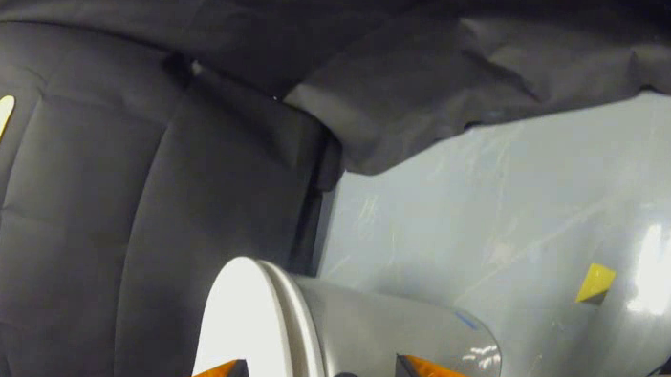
Q: Is the surface at (444,76) nearer the camera than the surface at (391,122), or is it the reverse? Format: JSON
A: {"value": "surface at (444,76)"}
Q: quick check: the surface at (161,88) or the surface at (335,149) closer to cam? Format: JSON
A: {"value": "surface at (161,88)"}
Q: The surface at (486,299) and the surface at (295,176): which one is nearer to the camera? Format: JSON
A: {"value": "surface at (486,299)"}
Q: Can you measure the surface at (486,299) to the surface at (285,73), in inches? Format: JSON
A: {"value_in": 27.0}
Q: distance the surface at (444,76) and the surface at (335,149)
Answer in inches. Format: JSON
A: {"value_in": 17.7}
Q: Quick one: depth of the surface at (285,73), in inches? Format: JSON
A: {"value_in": 27.6}
